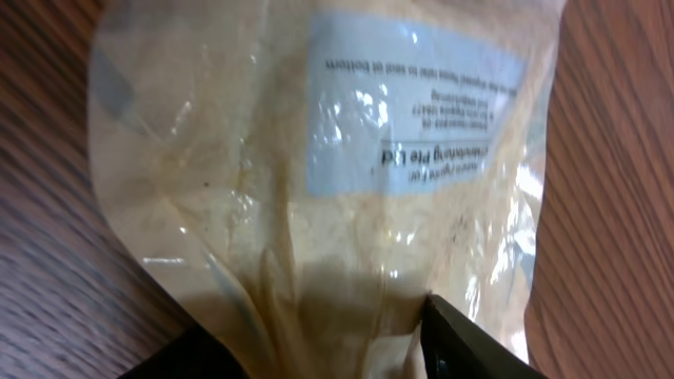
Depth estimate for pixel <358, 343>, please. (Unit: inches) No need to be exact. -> Roughly 4 inches.
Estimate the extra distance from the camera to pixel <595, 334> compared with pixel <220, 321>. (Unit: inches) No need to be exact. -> Roughly 4 inches.
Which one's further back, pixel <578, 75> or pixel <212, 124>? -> Pixel <578, 75>.
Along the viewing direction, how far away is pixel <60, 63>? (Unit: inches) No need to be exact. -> Roughly 3 inches.
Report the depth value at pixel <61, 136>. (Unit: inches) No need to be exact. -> Roughly 3 inches.
